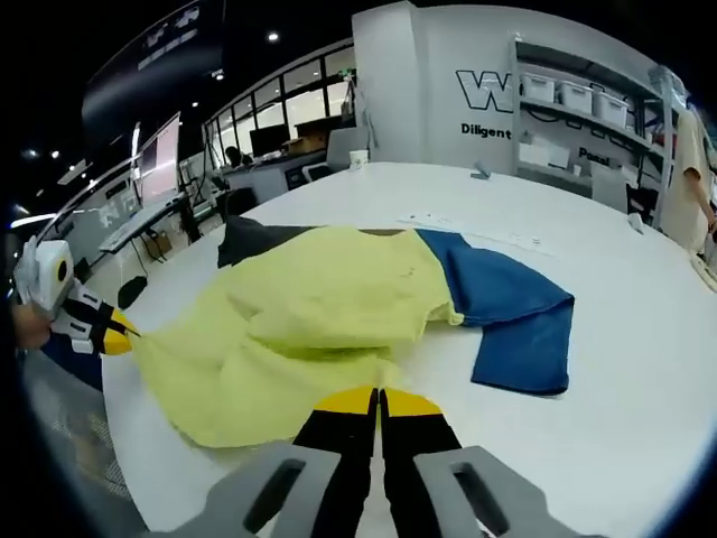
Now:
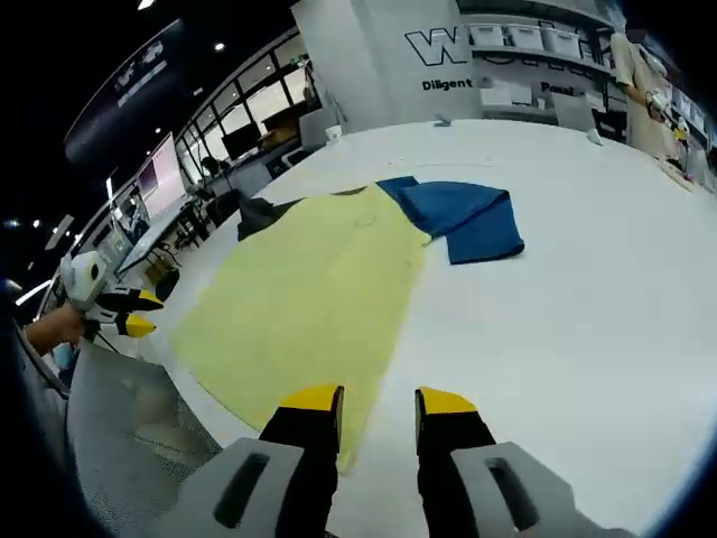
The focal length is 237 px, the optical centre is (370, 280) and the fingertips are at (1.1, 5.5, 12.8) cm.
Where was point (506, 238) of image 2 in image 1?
[553, 366]
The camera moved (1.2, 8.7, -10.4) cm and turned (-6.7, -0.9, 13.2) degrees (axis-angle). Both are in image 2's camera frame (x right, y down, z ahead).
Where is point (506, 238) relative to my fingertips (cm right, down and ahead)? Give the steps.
Match in image 1: (553, 366)
Lens distortion: too large to triangulate
Depth ≈ 24.3 cm
Right of the camera ≈ 16.0 cm
Down from the camera ≈ -4.9 cm
Offset = (right, down, depth) - fingertips = (16.0, -4.9, 24.3) - (1.1, 5.5, 12.8) = (14.9, -10.4, 11.5) cm
Would closing now pinch that exact spot? no
